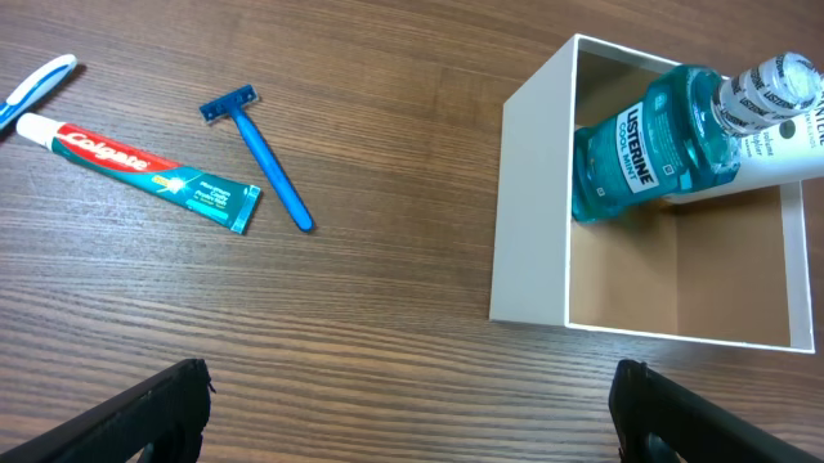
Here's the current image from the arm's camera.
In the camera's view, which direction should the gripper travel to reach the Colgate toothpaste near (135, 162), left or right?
left
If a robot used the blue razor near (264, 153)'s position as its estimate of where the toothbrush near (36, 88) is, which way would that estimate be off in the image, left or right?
right
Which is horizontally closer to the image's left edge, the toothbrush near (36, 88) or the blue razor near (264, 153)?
the toothbrush
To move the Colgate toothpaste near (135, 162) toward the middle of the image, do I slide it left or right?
right
